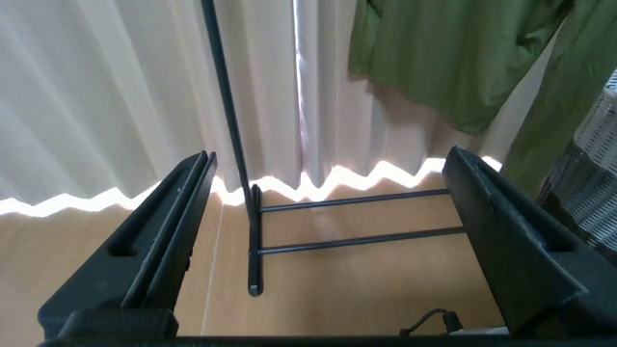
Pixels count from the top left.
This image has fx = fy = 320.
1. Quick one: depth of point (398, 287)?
33.2 in
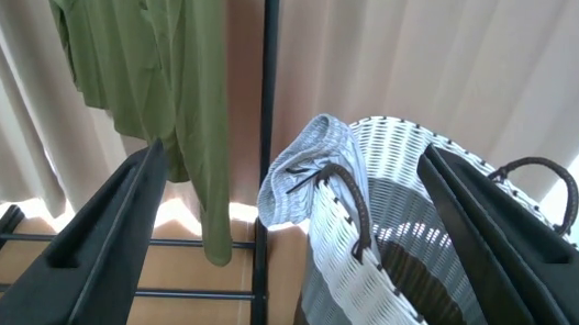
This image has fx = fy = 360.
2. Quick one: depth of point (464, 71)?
32.8 in
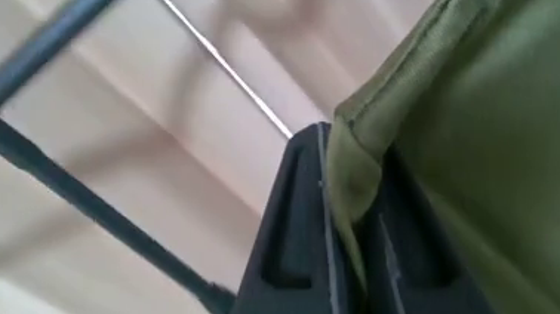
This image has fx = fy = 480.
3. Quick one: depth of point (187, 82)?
21.4 in
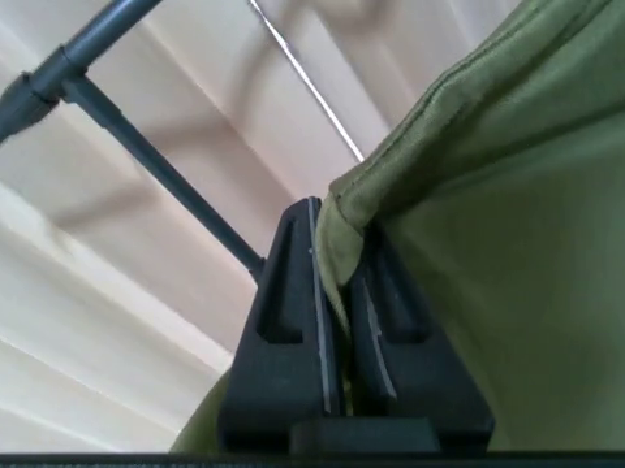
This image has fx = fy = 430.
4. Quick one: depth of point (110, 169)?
21.9 in
